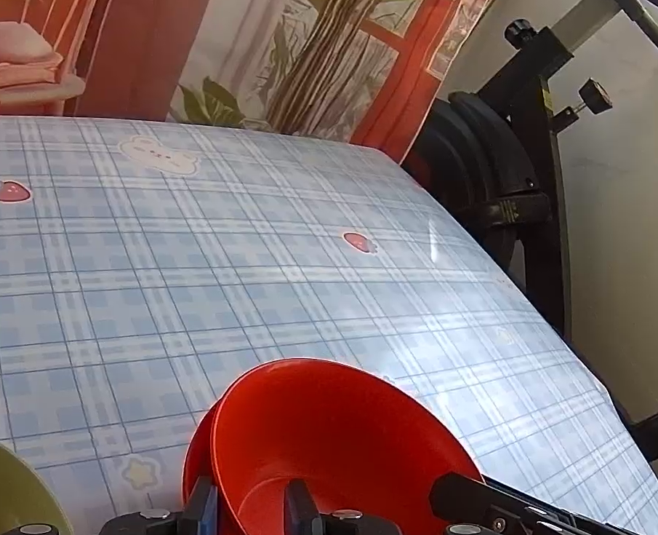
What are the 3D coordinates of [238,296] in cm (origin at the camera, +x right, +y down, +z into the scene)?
(-5.4, 1.7, 32.7)

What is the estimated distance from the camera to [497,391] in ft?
1.258

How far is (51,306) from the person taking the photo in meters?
0.253

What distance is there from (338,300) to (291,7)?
424 millimetres

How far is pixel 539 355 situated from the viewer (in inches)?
18.06

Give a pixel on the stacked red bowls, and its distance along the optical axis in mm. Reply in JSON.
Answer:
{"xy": [331, 451], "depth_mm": 210}

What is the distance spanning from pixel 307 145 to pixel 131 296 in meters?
0.331

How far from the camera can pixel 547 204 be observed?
794mm

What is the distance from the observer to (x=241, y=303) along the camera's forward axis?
12.72 inches

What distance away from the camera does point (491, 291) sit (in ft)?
1.648

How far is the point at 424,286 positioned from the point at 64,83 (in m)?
0.441

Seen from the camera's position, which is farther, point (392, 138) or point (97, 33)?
point (392, 138)

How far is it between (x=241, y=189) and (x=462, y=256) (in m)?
0.226

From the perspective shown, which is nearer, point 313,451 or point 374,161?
point 313,451

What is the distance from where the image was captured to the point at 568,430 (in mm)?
397

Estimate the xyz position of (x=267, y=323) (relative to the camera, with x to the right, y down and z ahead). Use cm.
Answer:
(-3.6, 3.3, 31.9)

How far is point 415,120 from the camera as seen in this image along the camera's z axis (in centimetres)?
81.9

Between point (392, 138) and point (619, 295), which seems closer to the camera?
point (392, 138)
